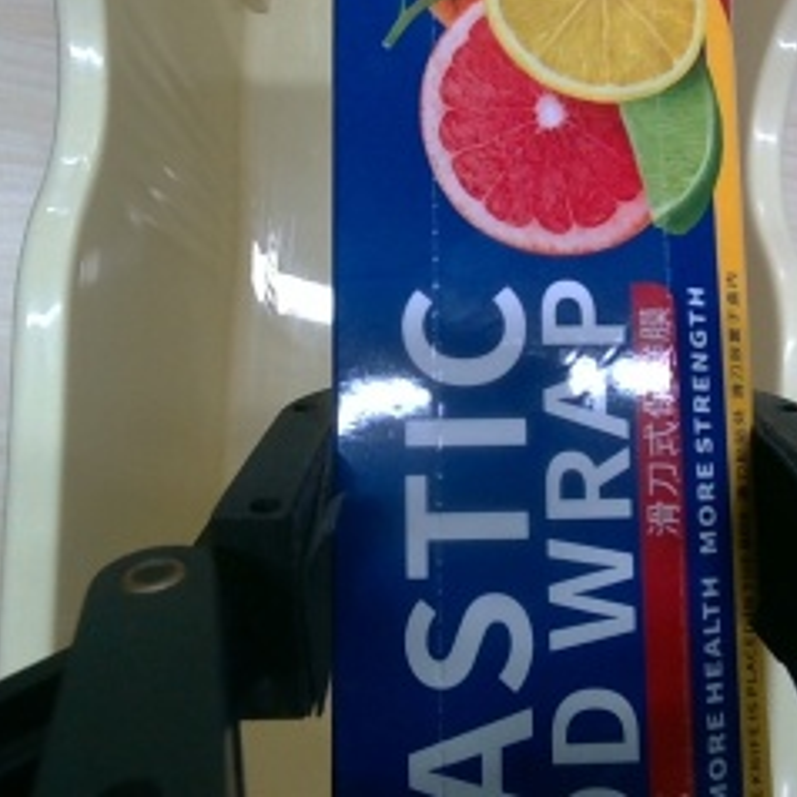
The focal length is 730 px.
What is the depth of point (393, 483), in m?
0.09
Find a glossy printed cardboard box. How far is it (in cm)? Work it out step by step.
Location: (527, 497)
Edge pixels: (336, 395), (751, 395)
Size in the image = 751 - 336 = 415 px
Real size ≈ 5.1 cm
Depth = focal length · real size / size in the image = 730 · 5.1 / 415 = 9.0 cm
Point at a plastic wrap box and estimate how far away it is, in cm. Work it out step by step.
Location: (534, 396)
Edge pixels: (336, 395), (751, 395)
Size in the image = 751 - 336 = 415 px
Real size ≈ 5.1 cm
Depth = focal length · real size / size in the image = 730 · 5.1 / 415 = 9.0 cm
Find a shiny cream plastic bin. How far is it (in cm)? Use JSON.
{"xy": [71, 329], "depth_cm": 14.5}
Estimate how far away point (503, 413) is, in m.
0.09
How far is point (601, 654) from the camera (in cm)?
8.4
